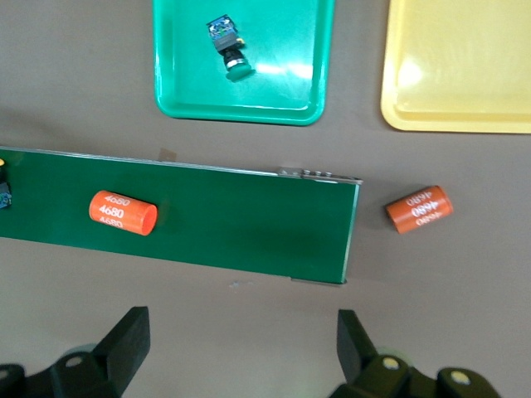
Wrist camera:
**Suppose someone pokes the orange cylinder at (117, 211) so it slides right in the picture; does it go toward the centre or away from the centre of the frame?**
Toward the centre

**If the orange cylinder at (117, 211) were pushed to the left in the image, would it end up nearer the photo's centre?**
No

